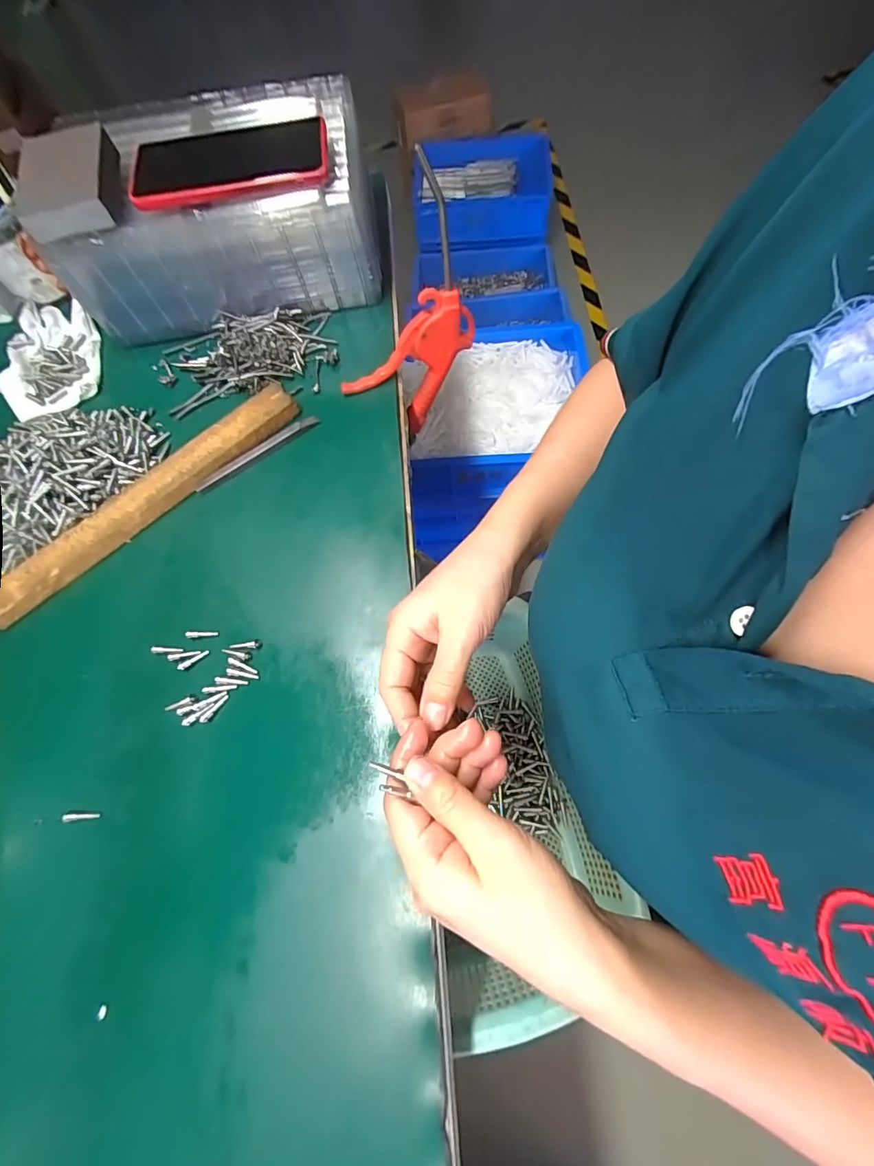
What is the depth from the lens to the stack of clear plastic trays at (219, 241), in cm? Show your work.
Opposite edges: (41, 248), (372, 189)
Physical size across the view ≈ 32.2 cm
Size in the image = √((372 − 41)² + (248 − 189)²) = 336 px
Focal length ≈ 470 px
Depth = focal length × physical size ÷ size in the image = 470 × 32.2 ÷ 336 = 45.0 cm
